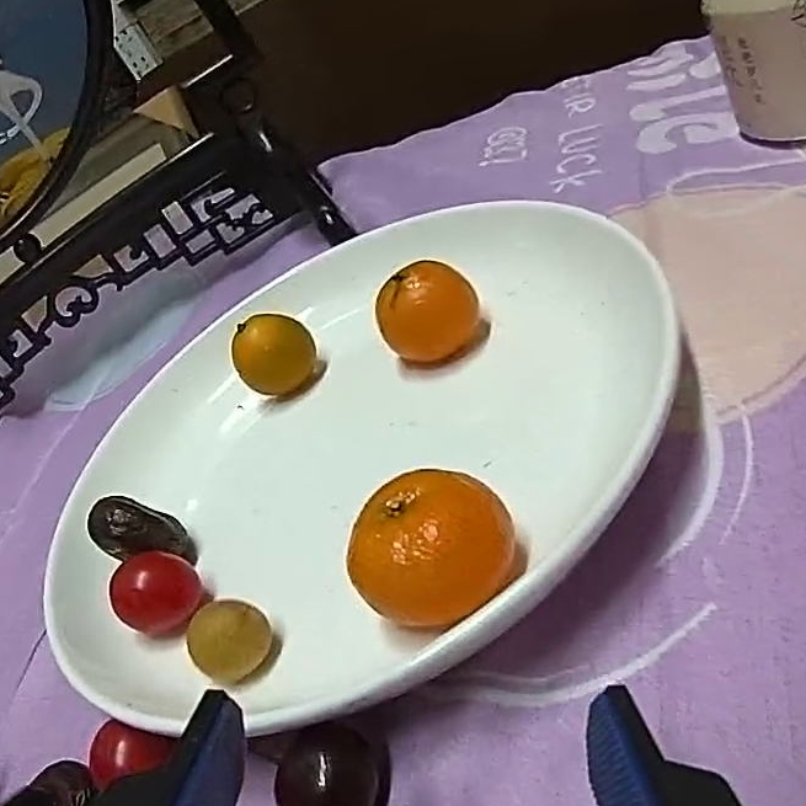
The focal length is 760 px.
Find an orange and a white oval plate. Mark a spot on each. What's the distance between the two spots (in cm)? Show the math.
Orange: pixel (427, 307), depth ≈ 27.9 cm
White oval plate: pixel (556, 412), depth ≈ 25.1 cm
Offset in the image plane ≈ 6.2 cm
Depth offset = 27.9 - 25.1 = 2.8 cm
Straight-line distance = sqrt(offset in the image plane^2 + depth offset^2) = sqrt(6.2^2 + 2.8^2) = 6.8 cm
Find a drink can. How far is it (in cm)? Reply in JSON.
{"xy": [769, 12], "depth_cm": 26.0}
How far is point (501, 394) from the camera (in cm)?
26.9
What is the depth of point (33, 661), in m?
0.301
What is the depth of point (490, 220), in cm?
31.3
